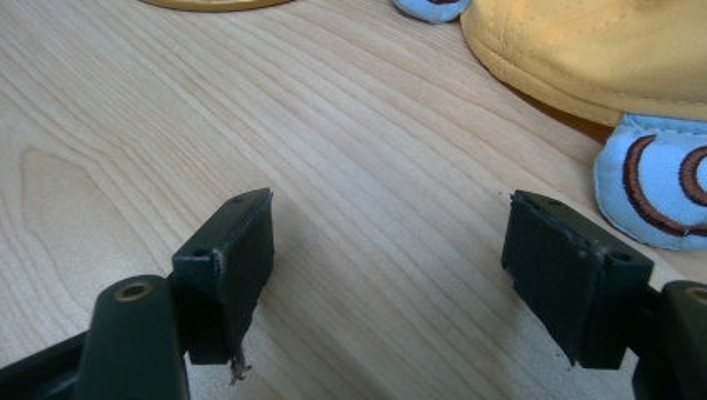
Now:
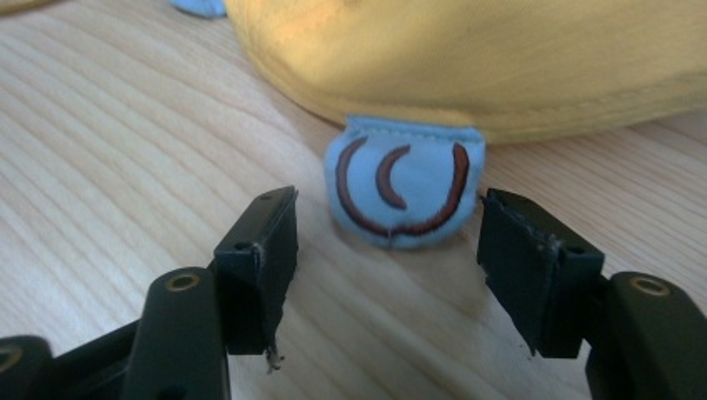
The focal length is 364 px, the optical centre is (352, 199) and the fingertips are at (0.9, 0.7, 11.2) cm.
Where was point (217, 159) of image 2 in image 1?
[467, 147]
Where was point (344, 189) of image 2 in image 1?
[635, 184]
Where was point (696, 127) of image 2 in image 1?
out of view
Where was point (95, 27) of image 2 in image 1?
[328, 23]
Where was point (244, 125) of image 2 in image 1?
[485, 120]
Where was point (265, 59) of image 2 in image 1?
[521, 59]
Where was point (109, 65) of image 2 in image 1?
[344, 56]
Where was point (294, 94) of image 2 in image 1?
[550, 93]
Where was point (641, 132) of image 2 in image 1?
out of view
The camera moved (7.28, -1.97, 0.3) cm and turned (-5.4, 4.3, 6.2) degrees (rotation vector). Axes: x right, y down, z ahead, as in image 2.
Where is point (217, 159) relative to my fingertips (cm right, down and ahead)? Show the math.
Same point in image 1: (467, 147)
Lens distortion: small
Without the rotation = (467, 147) rotated by (5.4, -4.3, -6.2) degrees = (431, 102)
Shift in x = 431 - 217 = 214 px
Pixels from centre = 431 - 352 = 79 px
Depth = (focal length × move right - pixels from centre × move ahead) / shift = (364 × 7.28 - 79 × 0.3) / 214 = (2649.92 - 23.7) / 214 = 2626.22 / 214 = 12.3 cm
Right of the camera = (x - centre x) × depth / focal length = (217 - 352) × 12.3 / 364 = -4.6 cm
Down from the camera = (y - centre y) × depth / focal length = (159 - 199) × 12.3 / 364 = -1.4 cm
From the fingertips = (right, down, depth) - fingertips = (-4.6, -1.4, 12.3) - (0.9, 0.7, 11.2) = (-5.5, -2.1, 1.1) cm
Between the fingers? no
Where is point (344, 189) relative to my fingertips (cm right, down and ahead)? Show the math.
Same point in image 1: (635, 184)
Lens distortion: small
Without the rotation = (635, 184) rotated by (5.4, -4.3, -6.2) degrees = (592, 123)
Shift in x = 592 - 344 = 248 px
Pixels from centre = 592 - 352 = 240 px
Depth = (focal length × move right - pixels from centre × move ahead) / shift = (364 × 7.28 - 240 × 0.3) / 248 = (2649.92 - 72) / 248 = 2577.92 / 248 = 10.4 cm
Right of the camera = (x - centre x) × depth / focal length = (344 - 352) × 10.4 / 364 = -0.2 cm
Down from the camera = (y - centre y) × depth / focal length = (189 - 199) × 10.4 / 364 = -0.3 cm
From the fingertips = (right, down, depth) - fingertips = (-0.2, -0.3, 10.4) - (0.9, 0.7, 11.2) = (-1.1, -1.0, -0.8) cm
Between the fingers? maybe
